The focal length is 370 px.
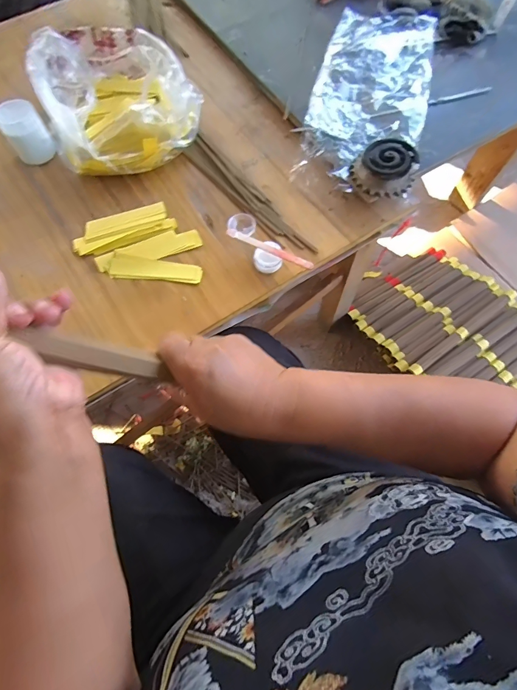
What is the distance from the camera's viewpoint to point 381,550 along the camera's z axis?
21.3 centimetres

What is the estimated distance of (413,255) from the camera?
102.5 cm

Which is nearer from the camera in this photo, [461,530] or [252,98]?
[461,530]

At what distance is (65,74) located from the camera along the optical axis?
0.546 m

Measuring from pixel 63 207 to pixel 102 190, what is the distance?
0.200ft

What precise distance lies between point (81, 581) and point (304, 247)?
43.2 centimetres

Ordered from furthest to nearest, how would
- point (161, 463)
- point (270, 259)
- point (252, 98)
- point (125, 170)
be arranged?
1. point (161, 463)
2. point (252, 98)
3. point (125, 170)
4. point (270, 259)

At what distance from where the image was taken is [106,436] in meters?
0.816

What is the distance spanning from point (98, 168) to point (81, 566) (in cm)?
49.9

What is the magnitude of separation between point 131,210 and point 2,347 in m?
0.373

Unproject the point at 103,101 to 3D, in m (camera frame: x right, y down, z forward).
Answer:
(-0.246, -0.386, 0.584)

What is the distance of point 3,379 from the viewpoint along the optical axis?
196mm

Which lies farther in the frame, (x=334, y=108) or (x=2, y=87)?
(x=2, y=87)

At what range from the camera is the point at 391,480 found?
0.892ft

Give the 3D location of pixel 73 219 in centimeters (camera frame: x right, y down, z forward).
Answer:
(-26.5, -18.0, 52.8)

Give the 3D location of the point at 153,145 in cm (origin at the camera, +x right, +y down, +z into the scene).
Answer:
(-14.6, -27.9, 51.3)

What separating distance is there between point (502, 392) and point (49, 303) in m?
0.331

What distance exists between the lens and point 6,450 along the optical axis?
7.83 inches

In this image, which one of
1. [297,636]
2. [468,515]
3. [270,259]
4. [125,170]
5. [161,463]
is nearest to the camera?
[297,636]

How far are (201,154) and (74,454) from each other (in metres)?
0.495

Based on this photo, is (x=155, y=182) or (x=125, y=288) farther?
(x=155, y=182)

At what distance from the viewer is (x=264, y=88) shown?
0.609 metres

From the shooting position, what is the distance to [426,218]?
1052mm
